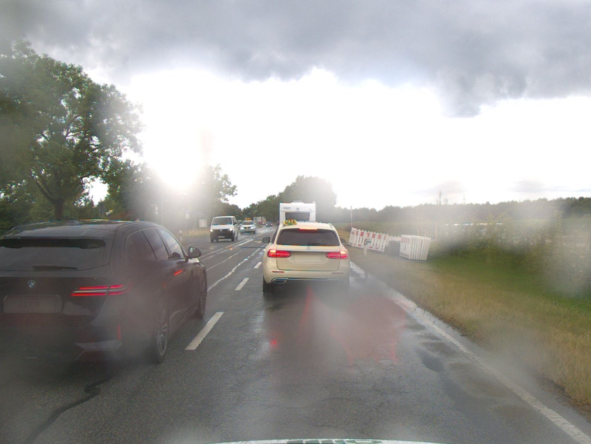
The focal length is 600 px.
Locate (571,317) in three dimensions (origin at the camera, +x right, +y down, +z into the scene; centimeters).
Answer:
(503, 165, 1081)

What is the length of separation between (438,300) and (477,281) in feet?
23.7

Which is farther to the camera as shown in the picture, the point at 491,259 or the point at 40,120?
the point at 40,120

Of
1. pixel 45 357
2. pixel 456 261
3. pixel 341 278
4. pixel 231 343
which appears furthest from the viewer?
pixel 456 261

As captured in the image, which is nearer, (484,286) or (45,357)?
(45,357)

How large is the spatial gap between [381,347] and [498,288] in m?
9.31

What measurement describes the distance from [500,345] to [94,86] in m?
43.0

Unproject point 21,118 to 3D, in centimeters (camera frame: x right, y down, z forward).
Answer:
(-1484, -532, 3243)

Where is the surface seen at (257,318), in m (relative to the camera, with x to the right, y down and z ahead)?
(-0.60, 1.45, 9.42)

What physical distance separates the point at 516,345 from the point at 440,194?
34.9m

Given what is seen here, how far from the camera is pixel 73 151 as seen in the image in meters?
37.5

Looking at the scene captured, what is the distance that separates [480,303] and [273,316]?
3.79 meters

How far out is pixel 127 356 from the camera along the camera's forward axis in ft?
16.3

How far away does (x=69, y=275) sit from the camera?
4991mm

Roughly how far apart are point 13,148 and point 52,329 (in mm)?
24976

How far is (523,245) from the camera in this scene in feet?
62.7

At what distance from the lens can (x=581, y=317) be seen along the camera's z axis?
1073 cm

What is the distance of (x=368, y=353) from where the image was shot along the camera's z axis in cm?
699

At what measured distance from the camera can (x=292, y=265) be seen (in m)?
11.7

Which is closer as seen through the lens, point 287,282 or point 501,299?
point 287,282

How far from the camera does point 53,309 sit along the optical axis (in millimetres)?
4912

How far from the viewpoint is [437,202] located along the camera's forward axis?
134ft

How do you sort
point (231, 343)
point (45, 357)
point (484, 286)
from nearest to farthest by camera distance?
point (45, 357)
point (231, 343)
point (484, 286)
